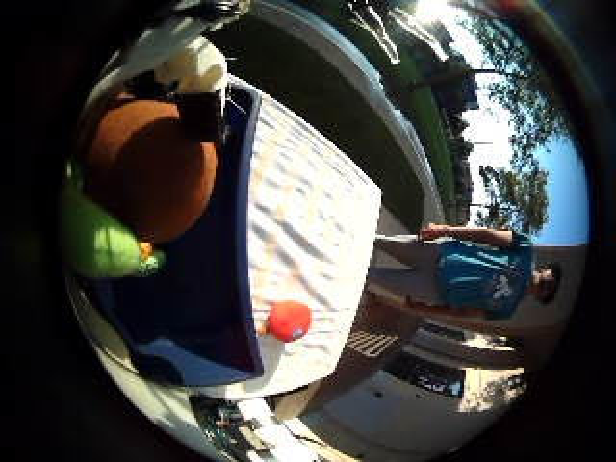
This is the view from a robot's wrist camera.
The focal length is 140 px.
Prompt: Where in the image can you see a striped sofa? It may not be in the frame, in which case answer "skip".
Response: skip

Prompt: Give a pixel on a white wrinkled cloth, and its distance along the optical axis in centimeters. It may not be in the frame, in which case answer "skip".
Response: x=318, y=231, 31.9 centimetres

